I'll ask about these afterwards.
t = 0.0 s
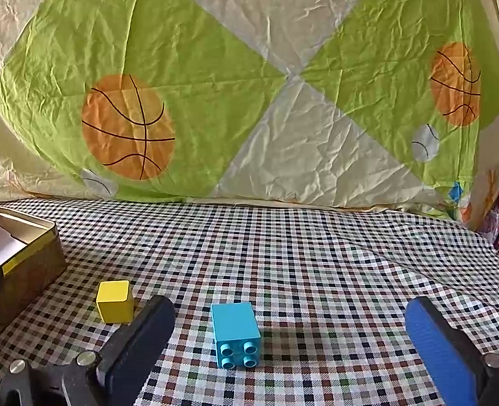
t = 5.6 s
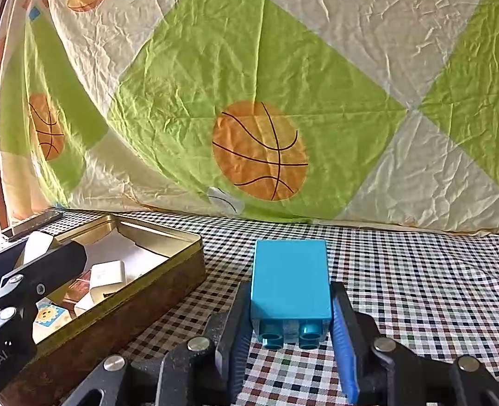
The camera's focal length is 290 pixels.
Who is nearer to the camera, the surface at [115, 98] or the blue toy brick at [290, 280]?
blue toy brick at [290, 280]

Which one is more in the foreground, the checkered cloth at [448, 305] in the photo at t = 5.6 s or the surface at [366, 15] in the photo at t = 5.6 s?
checkered cloth at [448, 305] in the photo at t = 5.6 s

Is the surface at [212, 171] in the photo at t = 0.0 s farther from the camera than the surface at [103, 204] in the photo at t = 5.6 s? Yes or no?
no

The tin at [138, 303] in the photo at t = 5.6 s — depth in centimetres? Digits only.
23.5

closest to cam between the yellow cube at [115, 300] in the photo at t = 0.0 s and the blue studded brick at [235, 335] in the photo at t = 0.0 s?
blue studded brick

